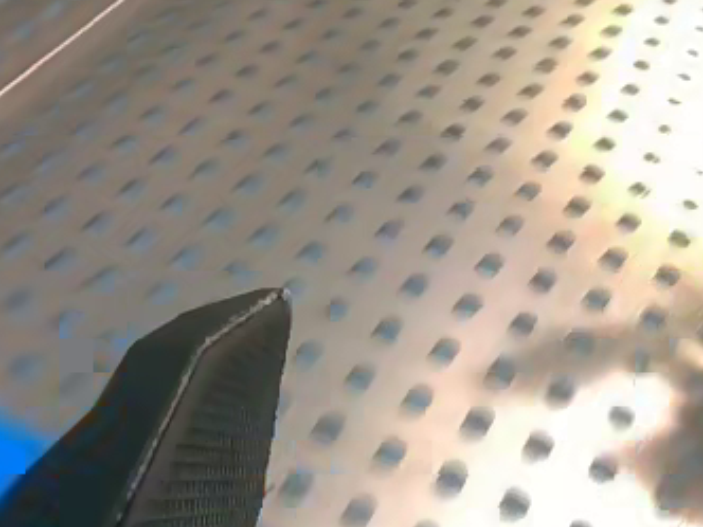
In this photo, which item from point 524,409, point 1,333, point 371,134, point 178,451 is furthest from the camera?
point 371,134

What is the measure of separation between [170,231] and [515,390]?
0.359ft

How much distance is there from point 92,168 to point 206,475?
20.6cm

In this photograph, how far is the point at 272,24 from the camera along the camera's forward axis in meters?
0.31

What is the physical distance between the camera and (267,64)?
296mm

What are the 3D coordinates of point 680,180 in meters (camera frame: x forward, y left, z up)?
(0.242, -0.100, 0.025)

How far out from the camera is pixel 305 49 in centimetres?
30.0

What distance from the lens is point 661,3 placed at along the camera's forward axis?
0.30 meters

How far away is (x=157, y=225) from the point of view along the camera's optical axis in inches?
9.80

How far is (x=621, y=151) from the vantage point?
252 mm

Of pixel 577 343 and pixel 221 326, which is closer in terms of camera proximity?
pixel 221 326

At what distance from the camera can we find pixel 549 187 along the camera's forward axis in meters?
0.24

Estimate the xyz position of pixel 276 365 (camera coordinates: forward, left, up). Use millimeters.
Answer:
(99, 8, -12)

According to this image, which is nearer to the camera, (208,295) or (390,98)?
(208,295)

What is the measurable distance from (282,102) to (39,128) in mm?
78

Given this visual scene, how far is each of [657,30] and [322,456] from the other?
0.20 meters

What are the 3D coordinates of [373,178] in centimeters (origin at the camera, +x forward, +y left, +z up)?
(25.4, -0.7, 2.6)

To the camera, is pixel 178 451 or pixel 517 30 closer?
pixel 178 451

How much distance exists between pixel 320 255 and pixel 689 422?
107 mm

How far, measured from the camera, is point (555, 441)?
191mm

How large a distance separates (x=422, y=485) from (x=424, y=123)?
12.5 centimetres

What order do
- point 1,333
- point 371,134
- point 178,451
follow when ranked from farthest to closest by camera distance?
1. point 371,134
2. point 1,333
3. point 178,451

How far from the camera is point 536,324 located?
21.3cm
